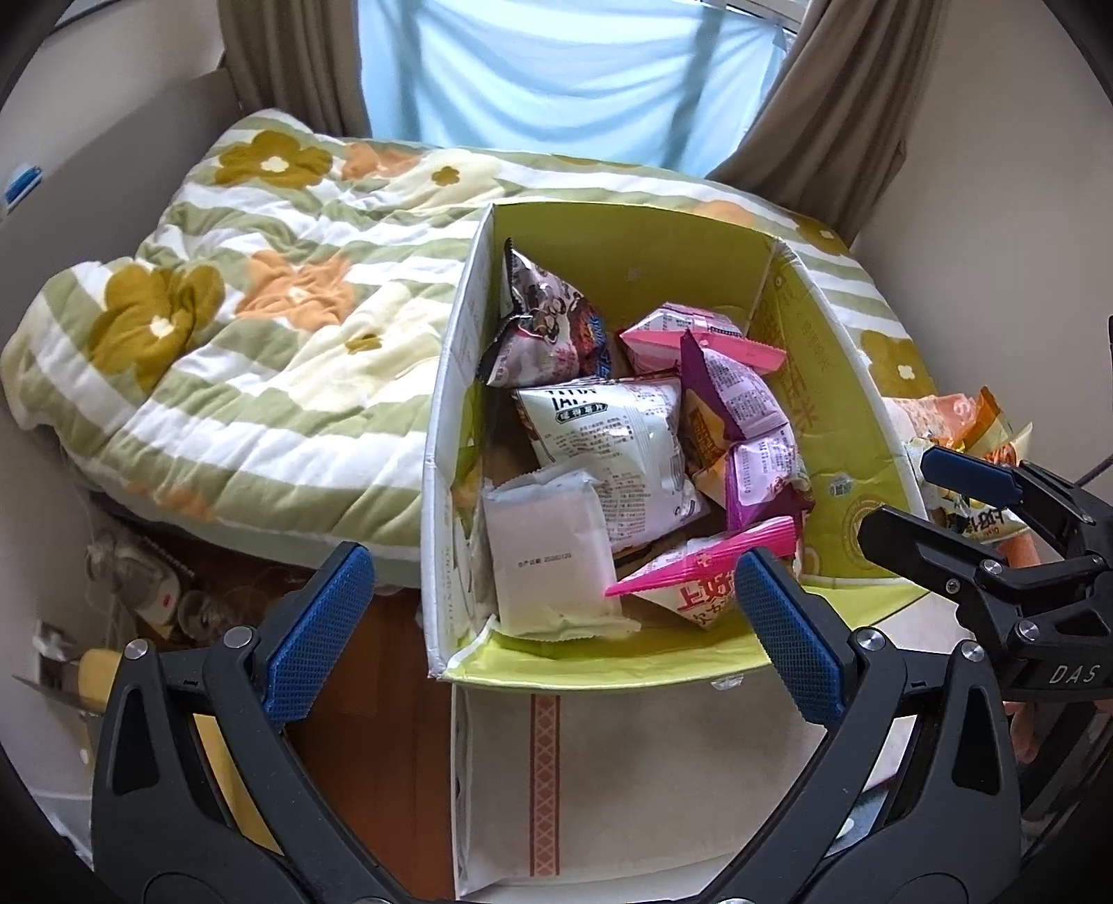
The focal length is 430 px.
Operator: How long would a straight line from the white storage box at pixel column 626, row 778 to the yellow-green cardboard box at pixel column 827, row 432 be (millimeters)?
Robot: 268
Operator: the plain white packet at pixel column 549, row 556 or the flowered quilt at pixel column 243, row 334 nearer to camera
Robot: plain white packet
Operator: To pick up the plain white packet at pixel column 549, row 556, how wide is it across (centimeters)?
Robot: 6.5
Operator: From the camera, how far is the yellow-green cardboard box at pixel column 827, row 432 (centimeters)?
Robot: 26.1
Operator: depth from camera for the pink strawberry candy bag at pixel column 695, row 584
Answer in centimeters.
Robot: 20.6
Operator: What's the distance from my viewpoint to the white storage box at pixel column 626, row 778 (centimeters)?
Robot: 19.4
